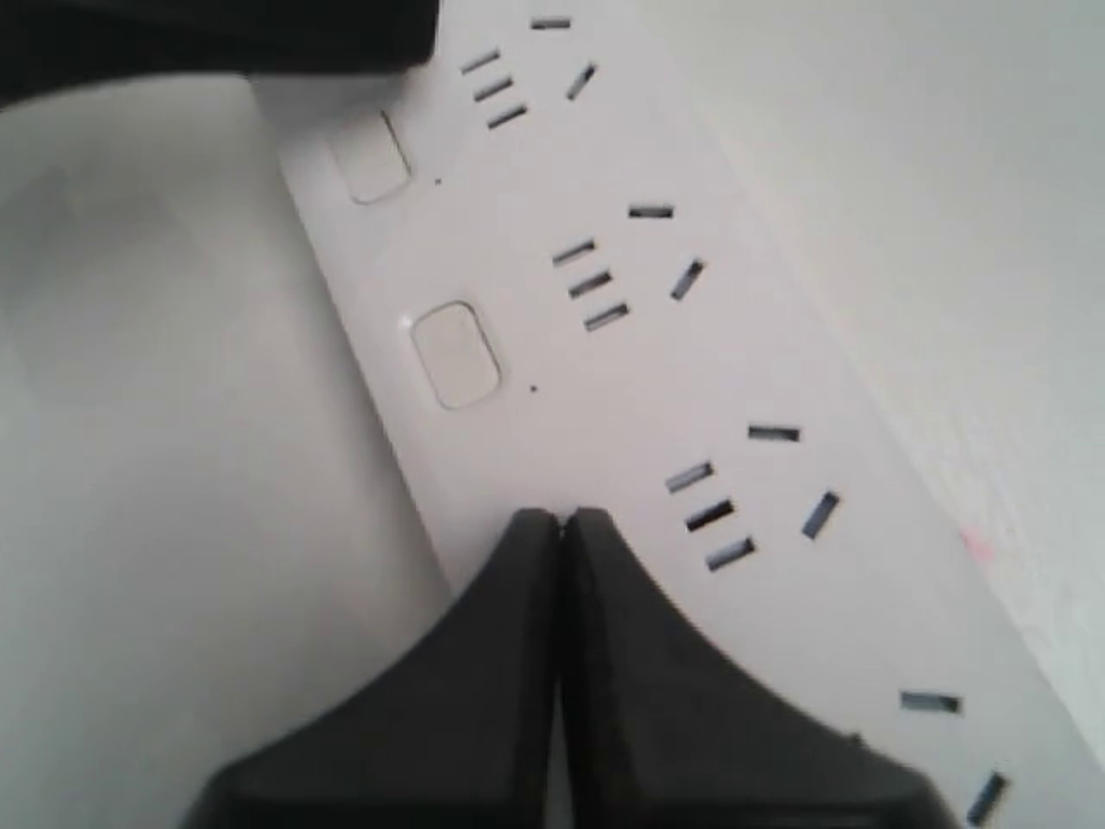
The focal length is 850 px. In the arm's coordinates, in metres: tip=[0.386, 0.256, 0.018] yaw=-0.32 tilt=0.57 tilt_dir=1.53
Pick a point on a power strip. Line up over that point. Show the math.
Power strip: pixel (580, 327)
Where the gripper would land: (588, 603)
Error right in the image ~ 0.001 m
Error up in the image ~ 0.046 m
Image right, in the arm's axes = (cos(yaw), sin(yaw)) = (cos(-0.32), sin(-0.32)) = (0.949, -0.315)
Image up, in the arm's axes = (-sin(yaw), cos(yaw)) = (0.315, 0.949)
Move = error right * image right + error up * image up = 0.001 * (0.949, -0.315) + 0.046 * (0.315, 0.949) = (0.015, 0.043) m
Target = tip + move = (0.386, 0.256) + (0.015, 0.043) = (0.401, 0.299) m
Distance to move = sqrt(0.015**2 + 0.043**2) = 0.046 m
Lined up before moving (within 0.02 m)? 0.046 >= 0.02, so no
